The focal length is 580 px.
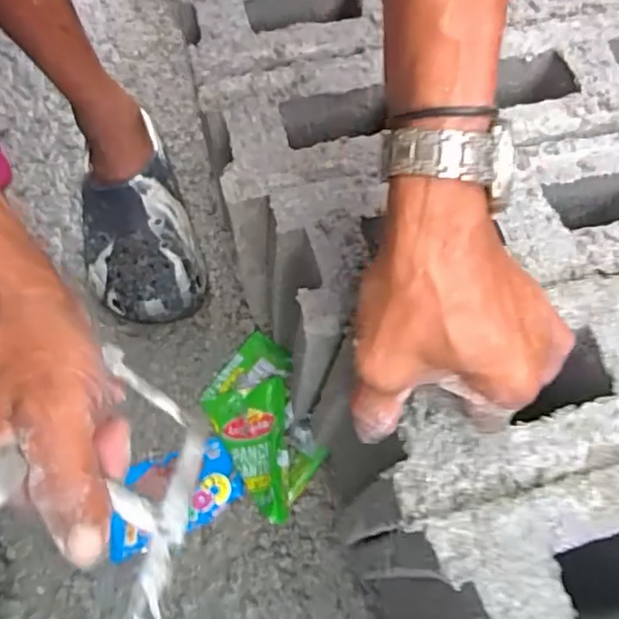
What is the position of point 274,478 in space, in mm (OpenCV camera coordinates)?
(-30, 144, 498)

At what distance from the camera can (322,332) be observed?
0.310m

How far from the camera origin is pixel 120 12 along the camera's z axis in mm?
768

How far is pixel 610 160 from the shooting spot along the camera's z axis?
0.373m

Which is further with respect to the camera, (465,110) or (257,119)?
(257,119)

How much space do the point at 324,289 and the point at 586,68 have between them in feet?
0.796

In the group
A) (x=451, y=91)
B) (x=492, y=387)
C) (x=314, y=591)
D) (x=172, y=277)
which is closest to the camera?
(x=451, y=91)

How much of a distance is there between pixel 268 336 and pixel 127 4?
1.716 ft

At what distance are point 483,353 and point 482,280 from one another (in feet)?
0.097

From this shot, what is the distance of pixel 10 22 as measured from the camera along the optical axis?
45.7 cm

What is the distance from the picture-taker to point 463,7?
21.1cm

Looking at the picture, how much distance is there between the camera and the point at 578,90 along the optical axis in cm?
38.2

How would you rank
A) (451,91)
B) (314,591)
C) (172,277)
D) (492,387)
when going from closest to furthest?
1. (451,91)
2. (492,387)
3. (314,591)
4. (172,277)

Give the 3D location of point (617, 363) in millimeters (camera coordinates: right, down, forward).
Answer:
(160, 28, 303)

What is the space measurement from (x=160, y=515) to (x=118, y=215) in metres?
0.378

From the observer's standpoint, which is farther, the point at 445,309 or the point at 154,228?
the point at 154,228

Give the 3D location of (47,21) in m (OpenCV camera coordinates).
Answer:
(-0.207, -0.228, 0.456)

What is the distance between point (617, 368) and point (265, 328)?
0.337 metres

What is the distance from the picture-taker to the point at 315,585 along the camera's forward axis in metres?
0.484

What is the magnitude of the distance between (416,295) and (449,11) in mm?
105

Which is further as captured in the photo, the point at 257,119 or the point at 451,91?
the point at 257,119

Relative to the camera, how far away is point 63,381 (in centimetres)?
23.3

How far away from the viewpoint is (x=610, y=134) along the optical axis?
38.0 cm
